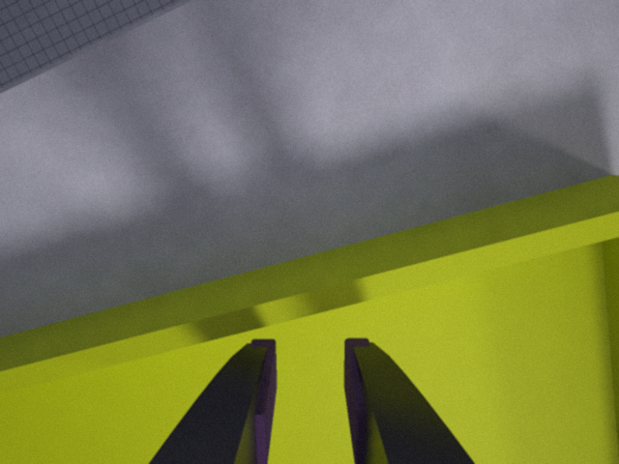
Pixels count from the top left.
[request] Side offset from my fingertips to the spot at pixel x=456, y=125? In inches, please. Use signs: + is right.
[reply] 2
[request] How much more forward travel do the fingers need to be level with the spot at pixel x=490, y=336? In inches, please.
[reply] 1
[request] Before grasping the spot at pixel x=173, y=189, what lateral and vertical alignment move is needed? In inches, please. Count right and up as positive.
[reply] -2, 2
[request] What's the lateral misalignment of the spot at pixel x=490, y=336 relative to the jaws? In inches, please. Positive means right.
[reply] 3
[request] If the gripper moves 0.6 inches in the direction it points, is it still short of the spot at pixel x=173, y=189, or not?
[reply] Yes
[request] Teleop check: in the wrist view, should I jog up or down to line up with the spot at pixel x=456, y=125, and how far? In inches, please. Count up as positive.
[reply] 3
